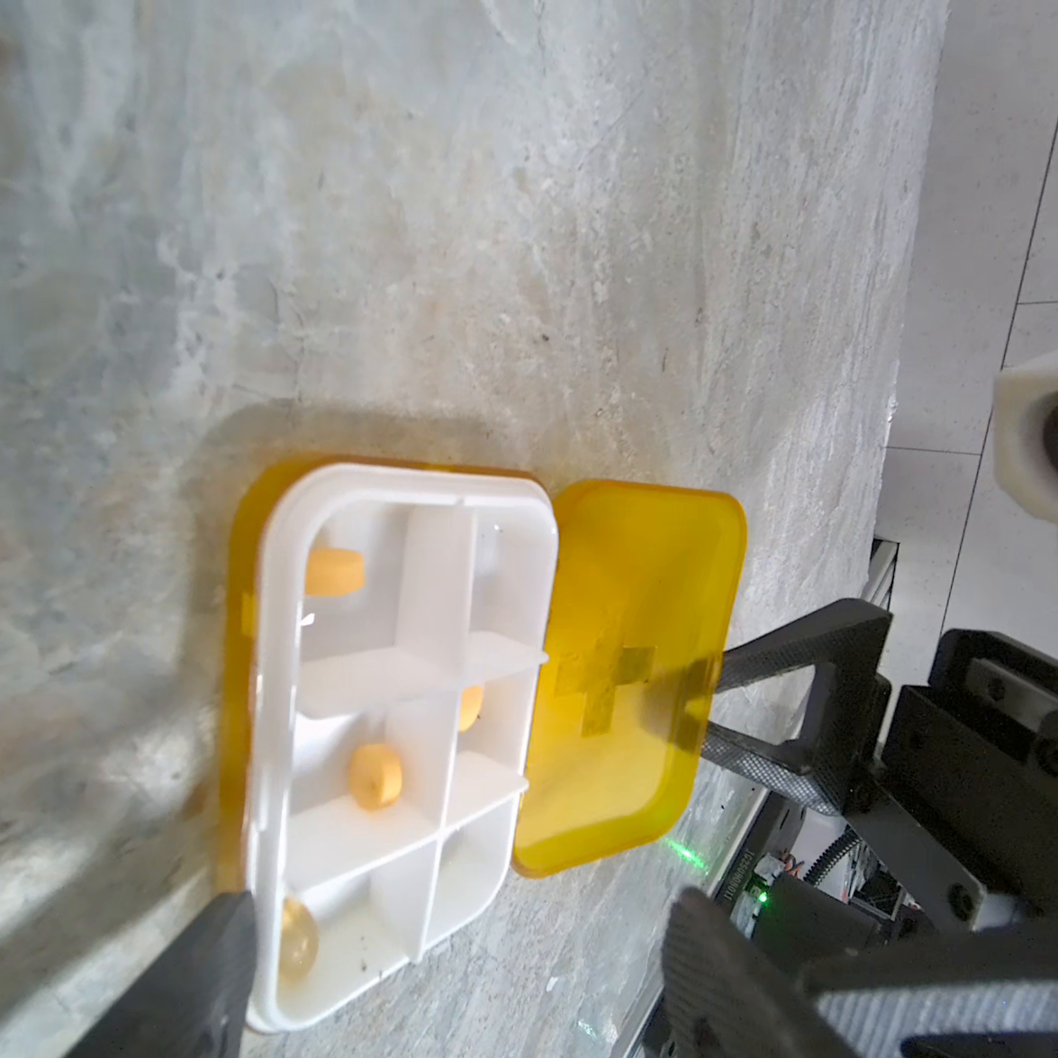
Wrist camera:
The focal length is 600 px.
Hit the white tray at (368, 662) sideways toward the farthest side edge of the frame. Which way is that, left or right?
=> Right.
Using clock directions with 12 straight ahead, is the white tray at (368, 662) nearer 3 o'clock or 9 o'clock for someone in front of the camera facing it?
=> 3 o'clock.
